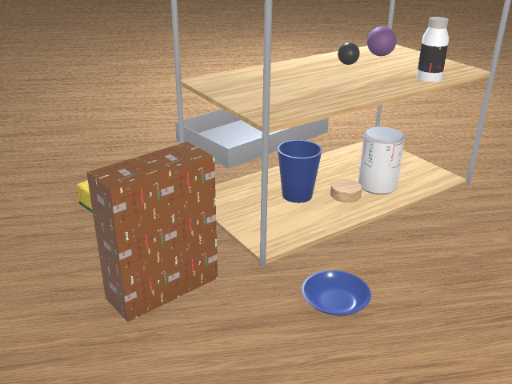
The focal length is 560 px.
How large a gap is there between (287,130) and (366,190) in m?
0.264

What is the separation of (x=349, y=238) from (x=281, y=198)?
0.538ft

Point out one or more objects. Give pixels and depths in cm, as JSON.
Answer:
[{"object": "can", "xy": [381, 160], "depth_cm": 100.9}, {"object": "bowl", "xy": [336, 293], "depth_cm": 79.7}]

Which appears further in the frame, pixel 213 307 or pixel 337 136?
pixel 337 136

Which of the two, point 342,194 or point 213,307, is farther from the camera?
point 342,194

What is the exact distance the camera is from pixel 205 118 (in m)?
1.305

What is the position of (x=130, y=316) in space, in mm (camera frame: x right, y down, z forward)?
(-168, 166, 742)

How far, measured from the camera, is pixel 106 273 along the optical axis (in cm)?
75.0

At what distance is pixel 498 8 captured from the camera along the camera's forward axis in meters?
2.733

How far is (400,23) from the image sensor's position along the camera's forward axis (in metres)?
2.401

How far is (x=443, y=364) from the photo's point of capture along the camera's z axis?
0.685 metres

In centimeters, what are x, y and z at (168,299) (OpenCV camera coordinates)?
(-12.2, 15.0, 77.8)

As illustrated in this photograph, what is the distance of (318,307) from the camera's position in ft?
2.446

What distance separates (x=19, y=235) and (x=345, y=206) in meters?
0.561

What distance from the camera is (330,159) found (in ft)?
3.867

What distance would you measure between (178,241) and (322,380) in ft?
0.841

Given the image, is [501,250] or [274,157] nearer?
[501,250]

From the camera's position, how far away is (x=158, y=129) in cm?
133.3
